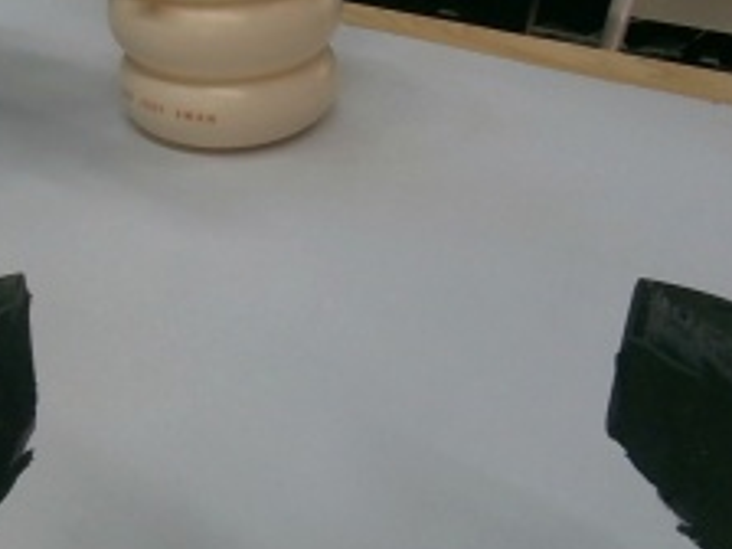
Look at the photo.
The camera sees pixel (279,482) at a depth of 18.2 centimeters.
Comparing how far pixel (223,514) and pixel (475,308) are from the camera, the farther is pixel (475,308).
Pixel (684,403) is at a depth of 8.8 centimeters.
